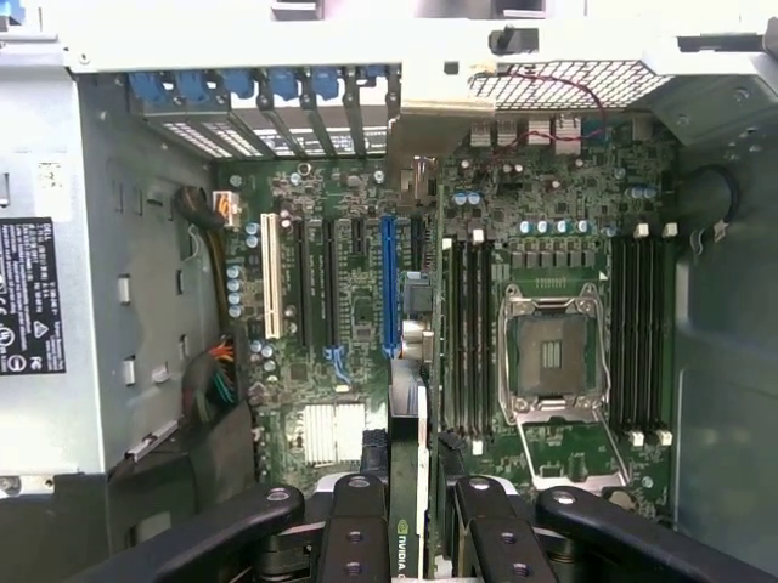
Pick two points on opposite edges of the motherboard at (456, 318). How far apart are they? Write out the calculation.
Actual size ≈ 31.6 cm
Edges: (232, 318), (671, 318)
Size in the image = 671 − 232 = 439 px
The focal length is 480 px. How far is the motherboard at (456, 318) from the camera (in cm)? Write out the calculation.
Depth = focal length × actual size ÷ size in the image = 480 × 31.6 ÷ 439 = 34.6 cm
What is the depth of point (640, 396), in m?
0.345
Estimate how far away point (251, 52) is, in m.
0.183
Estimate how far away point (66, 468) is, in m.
0.200
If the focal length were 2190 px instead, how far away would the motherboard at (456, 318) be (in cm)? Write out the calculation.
Depth = focal length × actual size ÷ size in the image = 2190 × 31.6 ÷ 439 = 157.6 cm
